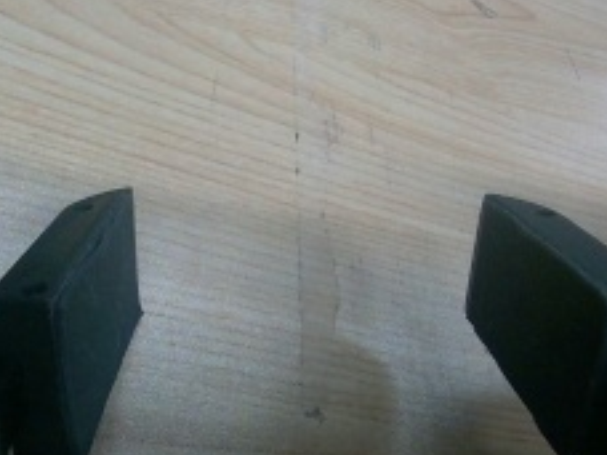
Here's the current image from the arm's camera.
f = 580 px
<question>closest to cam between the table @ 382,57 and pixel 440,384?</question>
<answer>pixel 440,384</answer>
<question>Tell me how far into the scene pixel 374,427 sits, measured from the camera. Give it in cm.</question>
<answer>11.0 centimetres</answer>
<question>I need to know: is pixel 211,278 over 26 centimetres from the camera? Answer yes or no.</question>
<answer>no</answer>
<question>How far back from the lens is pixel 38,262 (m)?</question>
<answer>0.069 metres</answer>
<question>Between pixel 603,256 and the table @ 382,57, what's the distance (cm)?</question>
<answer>10.2 centimetres</answer>
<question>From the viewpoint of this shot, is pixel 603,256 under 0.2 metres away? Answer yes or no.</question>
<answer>yes</answer>
